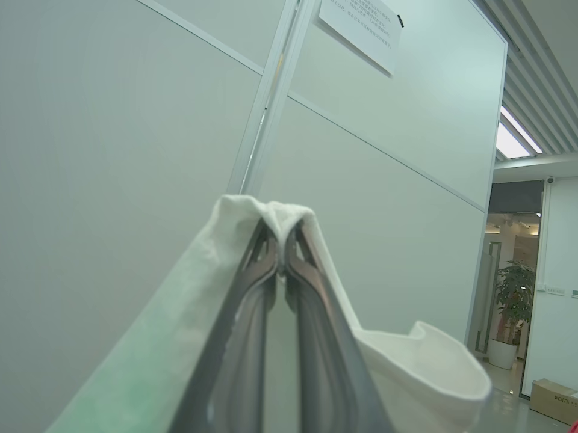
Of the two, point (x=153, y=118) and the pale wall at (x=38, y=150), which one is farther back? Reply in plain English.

Of the two, point (x=153, y=118) and the pale wall at (x=38, y=150), the farther is point (x=153, y=118).

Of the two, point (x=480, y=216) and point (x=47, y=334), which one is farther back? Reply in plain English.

Of the two, point (x=480, y=216) and point (x=47, y=334), the farther is point (x=480, y=216).

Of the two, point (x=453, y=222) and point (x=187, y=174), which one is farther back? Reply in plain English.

Of the two, point (x=453, y=222) and point (x=187, y=174), the farther is point (x=453, y=222).

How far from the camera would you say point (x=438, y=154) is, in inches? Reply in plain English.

The camera sees point (x=438, y=154) at a depth of 37.4 inches.

